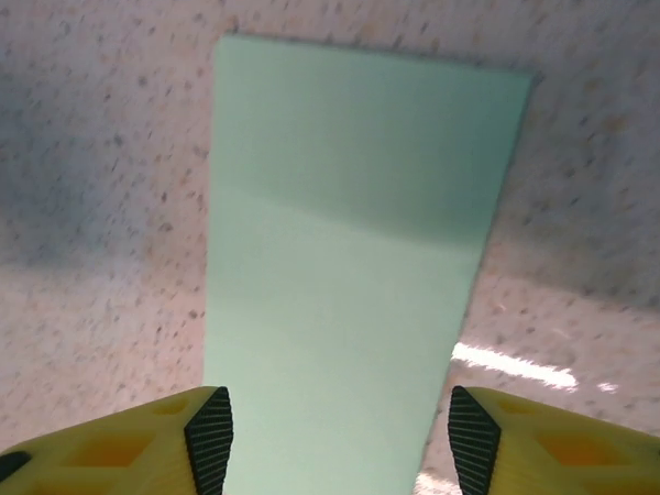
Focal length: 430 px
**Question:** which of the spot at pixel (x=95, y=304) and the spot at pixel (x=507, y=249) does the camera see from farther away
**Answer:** It's the spot at pixel (x=95, y=304).

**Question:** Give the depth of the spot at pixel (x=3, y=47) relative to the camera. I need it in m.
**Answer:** I'd estimate 0.180 m.

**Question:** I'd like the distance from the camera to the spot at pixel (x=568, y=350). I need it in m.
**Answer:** Its depth is about 0.118 m.

